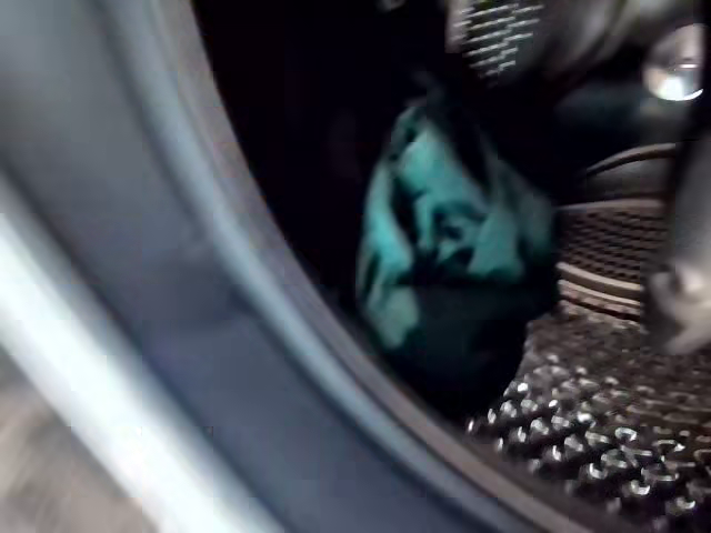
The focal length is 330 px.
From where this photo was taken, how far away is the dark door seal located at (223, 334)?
Roughly 76 millimeters.
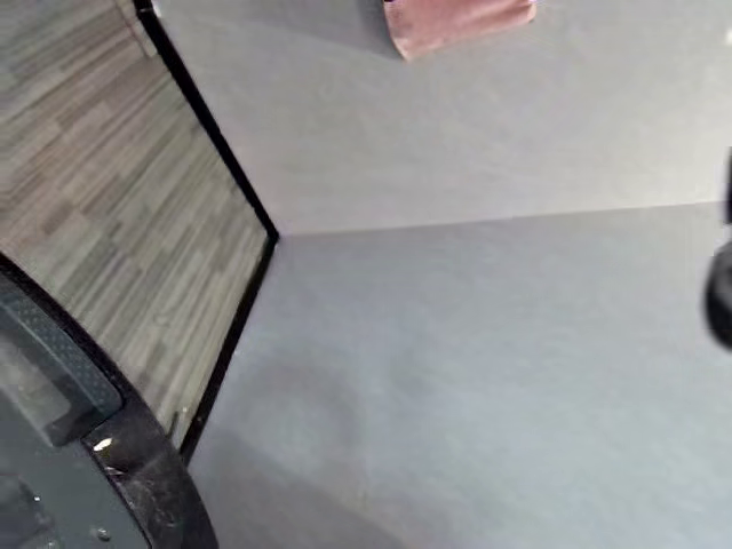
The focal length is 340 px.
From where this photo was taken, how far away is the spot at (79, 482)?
Roughly 61 millimeters.
